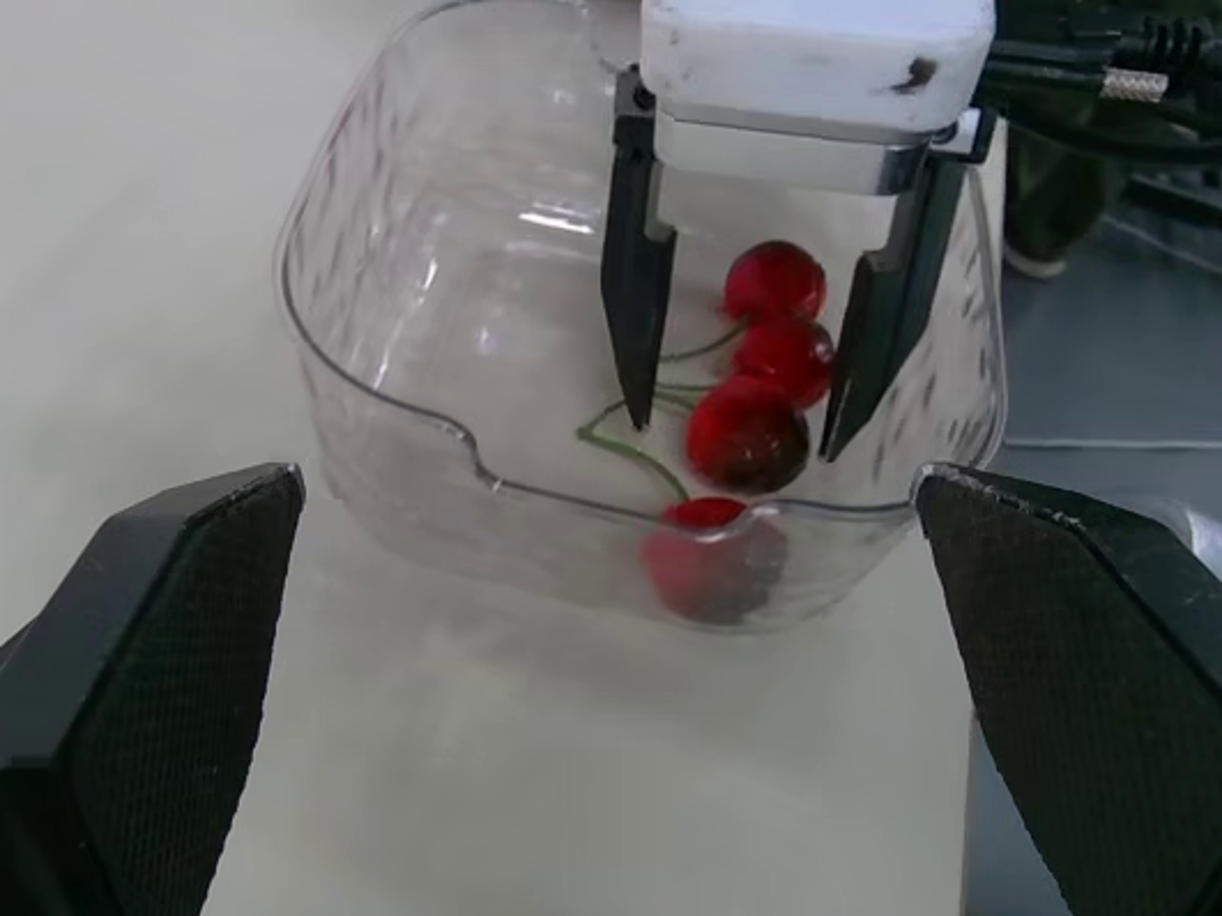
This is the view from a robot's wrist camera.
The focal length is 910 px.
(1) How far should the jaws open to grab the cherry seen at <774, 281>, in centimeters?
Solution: Around 3 cm across.
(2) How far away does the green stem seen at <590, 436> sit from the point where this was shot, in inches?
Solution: Around 10 in.
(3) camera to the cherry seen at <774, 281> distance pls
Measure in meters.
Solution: It's roughly 0.27 m from the lens.
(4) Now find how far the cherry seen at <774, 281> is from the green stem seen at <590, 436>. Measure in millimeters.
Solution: It comes to 73 mm.
